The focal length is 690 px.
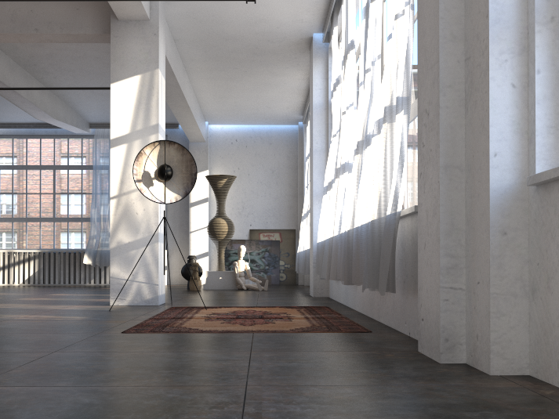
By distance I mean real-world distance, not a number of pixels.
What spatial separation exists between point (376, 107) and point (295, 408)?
13.0 feet

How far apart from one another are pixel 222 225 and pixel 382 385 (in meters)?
11.3

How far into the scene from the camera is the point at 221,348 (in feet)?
13.1

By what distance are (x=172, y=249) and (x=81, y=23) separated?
9136mm

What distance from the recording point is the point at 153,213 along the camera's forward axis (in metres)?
8.42

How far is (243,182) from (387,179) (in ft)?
41.8

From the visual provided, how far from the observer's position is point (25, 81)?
494 inches

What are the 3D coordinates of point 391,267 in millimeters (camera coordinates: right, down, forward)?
(759, 394, 4693)

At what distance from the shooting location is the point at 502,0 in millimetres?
3151

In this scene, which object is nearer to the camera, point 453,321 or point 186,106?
point 453,321

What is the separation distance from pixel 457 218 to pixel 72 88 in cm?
919

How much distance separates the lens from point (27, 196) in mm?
17243

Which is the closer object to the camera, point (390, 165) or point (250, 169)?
point (390, 165)

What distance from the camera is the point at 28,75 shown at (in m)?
12.7

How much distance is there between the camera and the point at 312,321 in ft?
19.2

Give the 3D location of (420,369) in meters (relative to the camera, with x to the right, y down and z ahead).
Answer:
(0.66, 0.74, 3.19)

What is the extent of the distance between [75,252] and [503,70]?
50.5 feet

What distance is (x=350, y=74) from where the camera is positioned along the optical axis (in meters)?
7.75

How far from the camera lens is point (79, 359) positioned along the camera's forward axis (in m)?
3.54

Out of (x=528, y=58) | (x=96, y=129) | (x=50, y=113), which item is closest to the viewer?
(x=528, y=58)

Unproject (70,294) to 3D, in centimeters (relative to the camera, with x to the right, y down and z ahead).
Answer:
(-353, 143, 1166)

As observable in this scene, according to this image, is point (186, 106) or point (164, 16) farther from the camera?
point (186, 106)

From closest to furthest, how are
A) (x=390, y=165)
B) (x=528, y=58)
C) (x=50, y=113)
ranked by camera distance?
1. (x=528, y=58)
2. (x=390, y=165)
3. (x=50, y=113)
